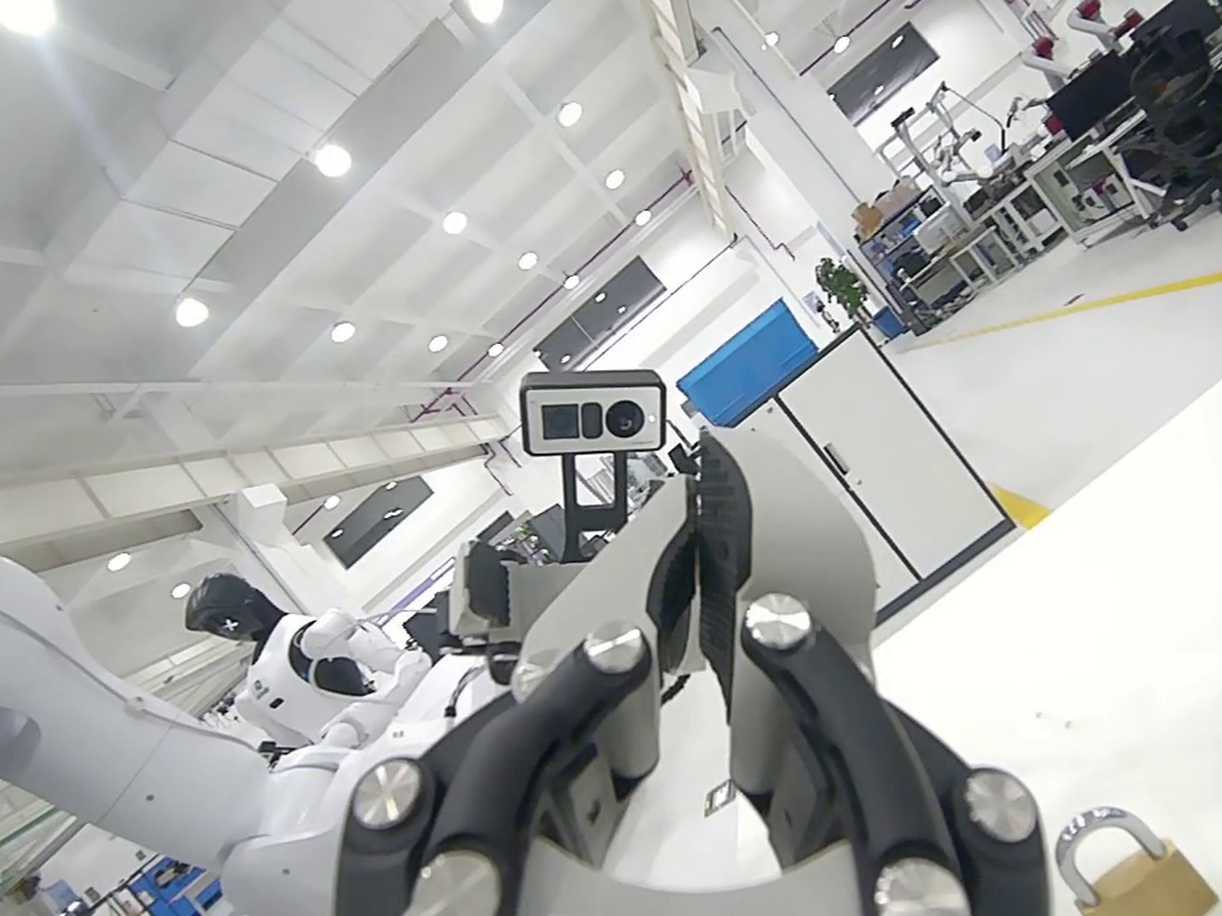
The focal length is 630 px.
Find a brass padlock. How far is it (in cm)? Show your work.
Location: (1148, 898)
Edges: (1083, 914), (1170, 841)
Size in the image = sqrt((1170 - 1083)^2 + (914 - 841)^2) = 114 px
Actual size: about 4.2 cm
Depth = focal length * actual size / size in the image = 630 * 4.2 / 114 = 23.2 cm
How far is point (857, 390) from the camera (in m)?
2.135
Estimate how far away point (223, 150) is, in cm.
341.5
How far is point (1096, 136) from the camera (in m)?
4.006
